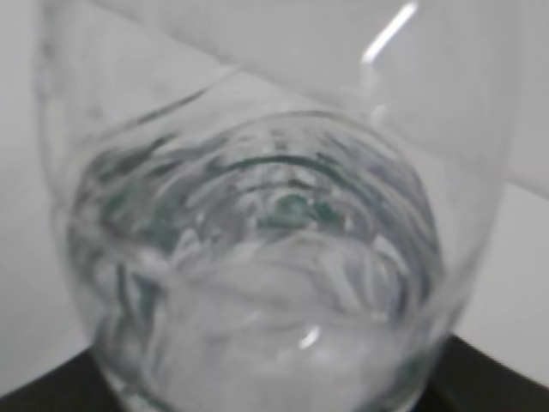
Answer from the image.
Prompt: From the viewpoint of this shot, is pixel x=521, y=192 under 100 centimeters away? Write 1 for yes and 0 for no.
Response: 1

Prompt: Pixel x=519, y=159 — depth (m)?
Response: 0.474 meters

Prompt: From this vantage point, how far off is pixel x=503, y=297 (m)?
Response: 0.366 meters

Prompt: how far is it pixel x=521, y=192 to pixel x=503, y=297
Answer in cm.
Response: 17.2 centimeters

